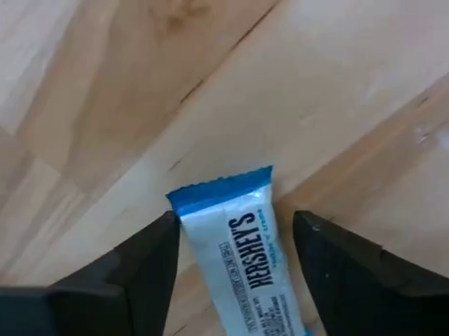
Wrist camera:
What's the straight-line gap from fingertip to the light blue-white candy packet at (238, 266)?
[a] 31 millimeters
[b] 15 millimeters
b

